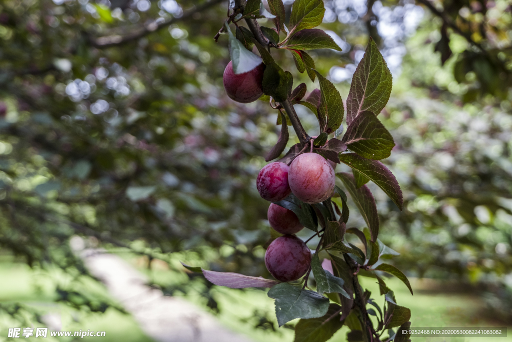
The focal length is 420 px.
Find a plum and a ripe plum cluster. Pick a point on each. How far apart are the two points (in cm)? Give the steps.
Plum: pixel (311, 178), depth ≈ 23.8 cm
Ripe plum cluster: pixel (281, 185), depth ≈ 25.9 cm
Offset across the image ≈ 1.6 cm
Depth offset = 25.9 − 23.8 = 2.1 cm
Straight-line distance = √(offset across the image² + depth offset²) = √(1.6² + 2.1²) = 2.6 cm
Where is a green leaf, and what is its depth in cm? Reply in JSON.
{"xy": [369, 84], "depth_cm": 25.5}
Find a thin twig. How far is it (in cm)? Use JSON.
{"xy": [310, 268], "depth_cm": 28.5}
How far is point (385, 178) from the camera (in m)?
0.251
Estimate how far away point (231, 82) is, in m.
0.257
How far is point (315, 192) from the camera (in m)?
0.241
